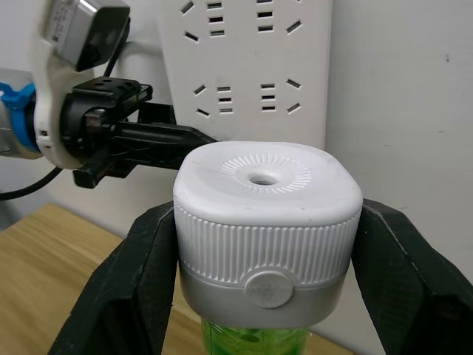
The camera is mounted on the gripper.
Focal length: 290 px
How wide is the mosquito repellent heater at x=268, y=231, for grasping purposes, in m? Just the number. 0.050
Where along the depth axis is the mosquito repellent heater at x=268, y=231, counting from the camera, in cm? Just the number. 7.1
